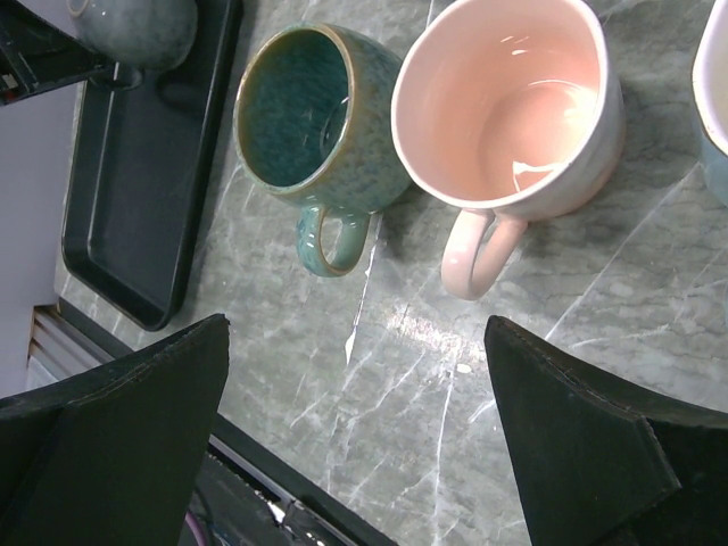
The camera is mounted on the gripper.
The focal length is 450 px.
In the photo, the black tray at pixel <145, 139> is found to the left of the gripper.
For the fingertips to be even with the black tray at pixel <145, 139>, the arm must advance 33 cm.
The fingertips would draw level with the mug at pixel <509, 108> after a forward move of 15 cm.
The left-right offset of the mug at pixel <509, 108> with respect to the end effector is 8 cm to the right.
